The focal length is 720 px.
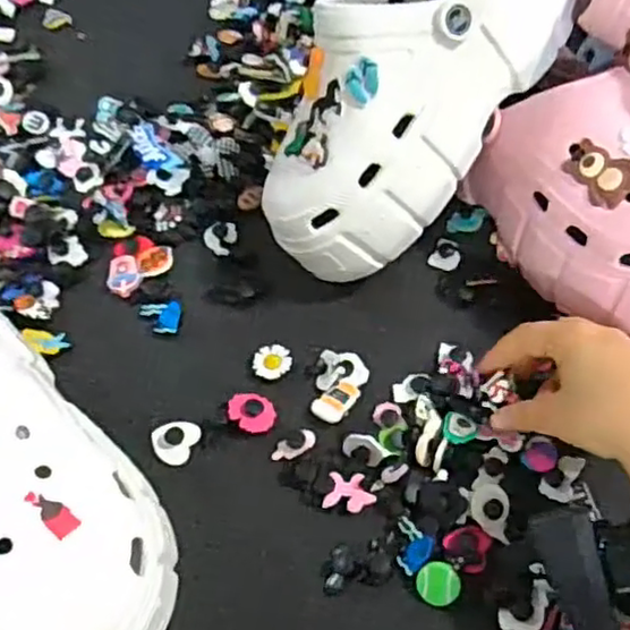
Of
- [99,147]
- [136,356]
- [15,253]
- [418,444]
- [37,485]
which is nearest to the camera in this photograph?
[37,485]

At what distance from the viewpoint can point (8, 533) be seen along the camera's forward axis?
33.4 cm

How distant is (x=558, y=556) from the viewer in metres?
0.328

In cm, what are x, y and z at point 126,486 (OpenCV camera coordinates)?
(-9.3, 8.8, 37.3)

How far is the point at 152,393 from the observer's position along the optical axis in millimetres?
466

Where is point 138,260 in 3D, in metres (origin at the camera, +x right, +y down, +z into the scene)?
(-0.118, -0.035, 0.530)

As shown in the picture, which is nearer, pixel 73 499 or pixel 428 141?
pixel 73 499

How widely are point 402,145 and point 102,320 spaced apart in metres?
0.229

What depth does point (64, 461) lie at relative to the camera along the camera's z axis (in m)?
0.362

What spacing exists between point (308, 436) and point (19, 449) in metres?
0.154

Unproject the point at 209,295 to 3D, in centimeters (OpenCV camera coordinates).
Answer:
(-6.9, -1.1, 51.2)

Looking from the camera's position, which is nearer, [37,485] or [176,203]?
[37,485]

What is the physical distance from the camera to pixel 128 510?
1.177 ft

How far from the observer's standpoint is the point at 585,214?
0.420 metres

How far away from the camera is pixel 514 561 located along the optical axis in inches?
14.77

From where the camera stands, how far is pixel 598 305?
0.420 meters

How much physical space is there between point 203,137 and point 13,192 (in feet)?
0.462

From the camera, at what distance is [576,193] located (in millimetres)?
426

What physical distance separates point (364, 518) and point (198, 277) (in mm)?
212

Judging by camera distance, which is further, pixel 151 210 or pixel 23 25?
pixel 23 25

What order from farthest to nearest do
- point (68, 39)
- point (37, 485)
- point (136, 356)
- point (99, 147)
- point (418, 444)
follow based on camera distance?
point (68, 39) > point (99, 147) > point (136, 356) > point (418, 444) > point (37, 485)

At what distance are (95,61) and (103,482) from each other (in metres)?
0.447

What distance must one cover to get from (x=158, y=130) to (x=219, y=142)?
0.048 metres
